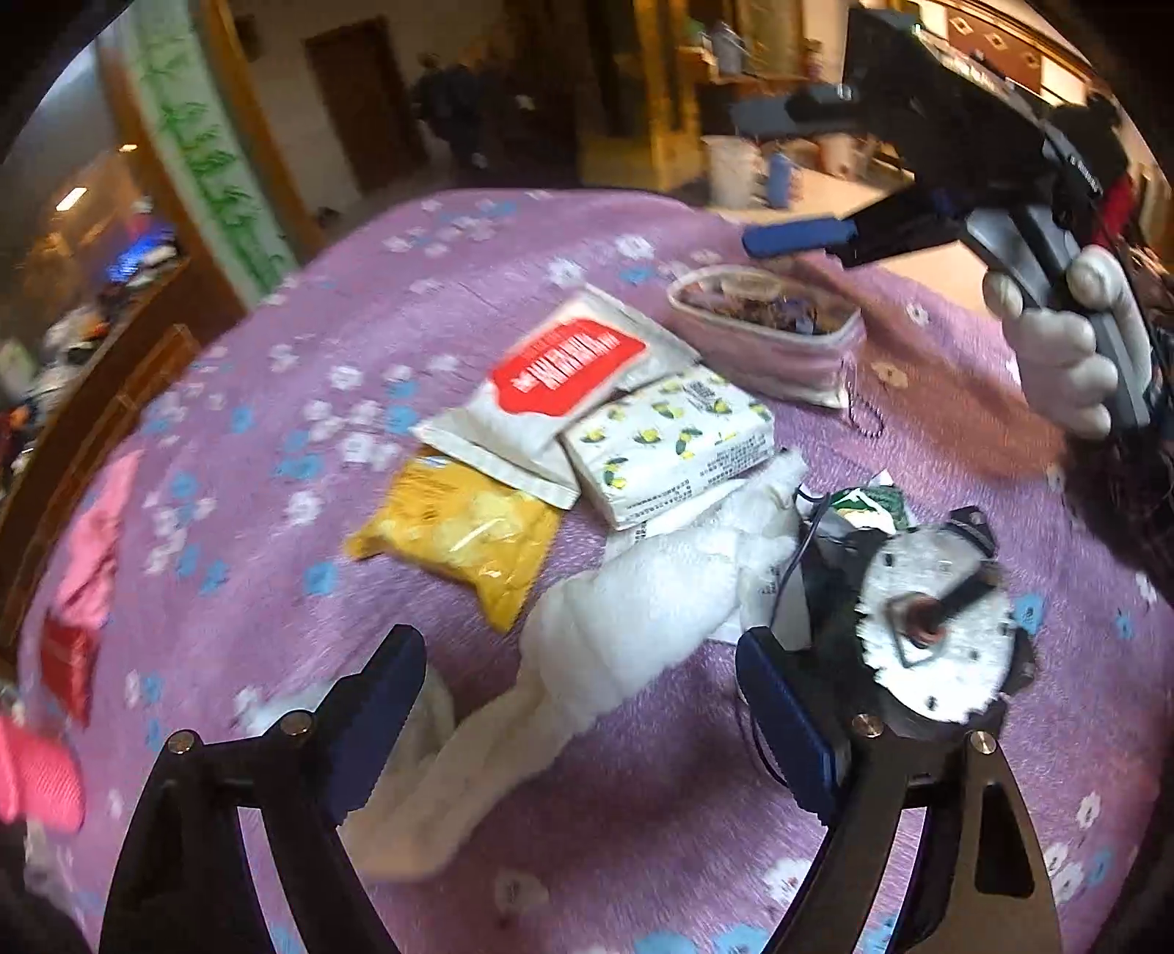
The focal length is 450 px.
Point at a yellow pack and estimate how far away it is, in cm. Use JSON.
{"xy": [478, 531], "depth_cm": 16.0}
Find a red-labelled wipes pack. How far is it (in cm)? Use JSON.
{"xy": [596, 346], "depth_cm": 19.1}
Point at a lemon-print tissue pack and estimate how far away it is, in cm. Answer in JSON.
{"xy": [654, 448], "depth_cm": 15.8}
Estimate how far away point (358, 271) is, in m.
0.374
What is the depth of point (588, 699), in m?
0.122
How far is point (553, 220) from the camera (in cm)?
34.1
